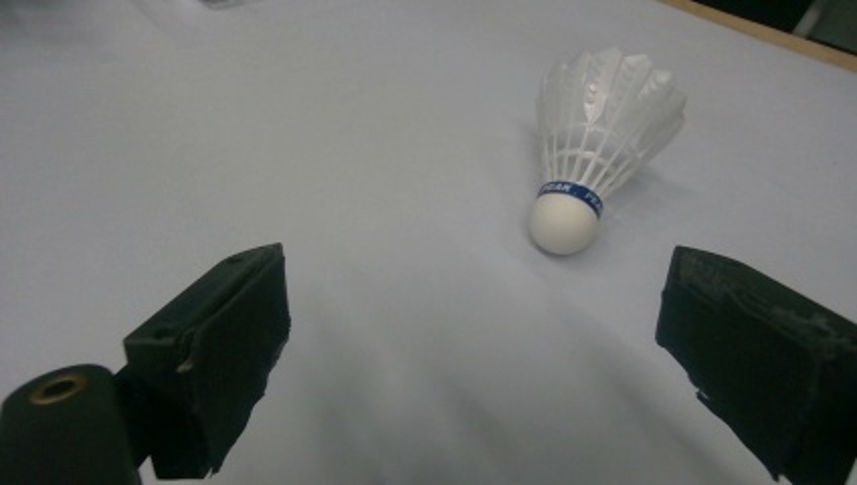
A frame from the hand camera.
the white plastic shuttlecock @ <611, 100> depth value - 6.8 inches
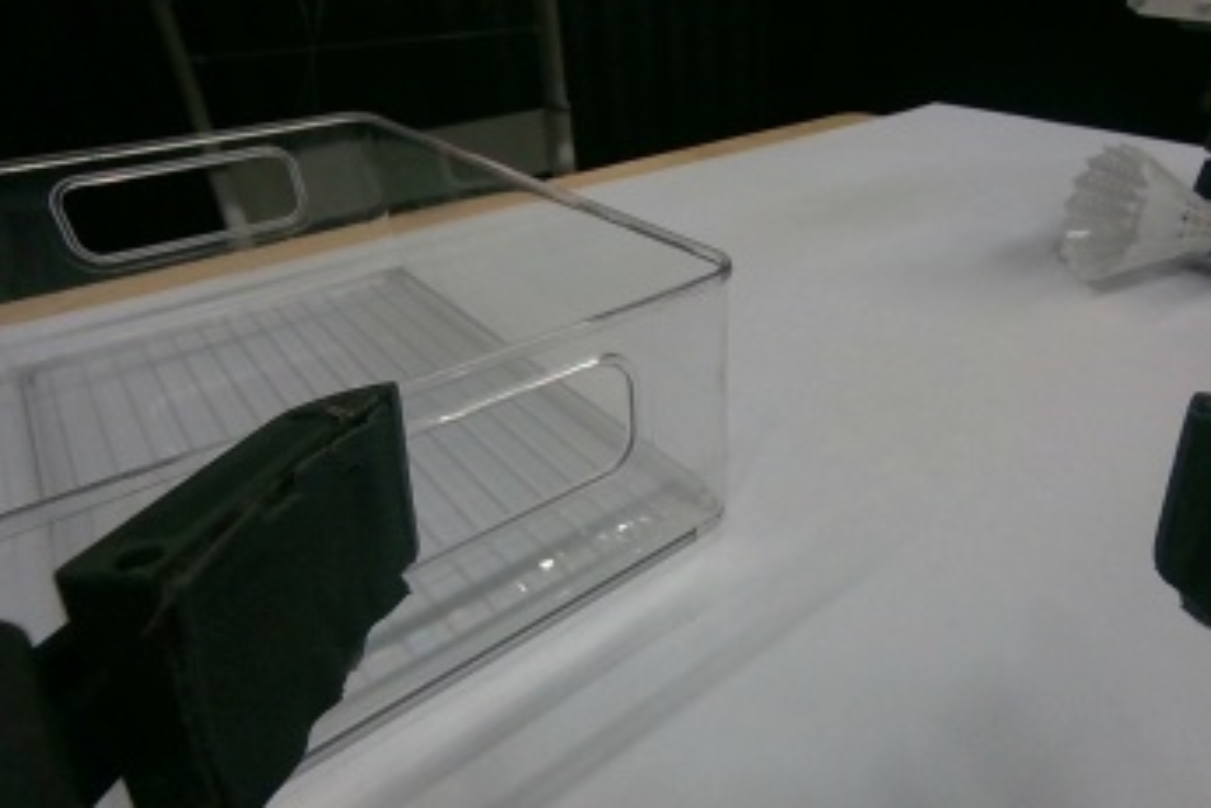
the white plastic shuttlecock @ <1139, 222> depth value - 13.9 inches
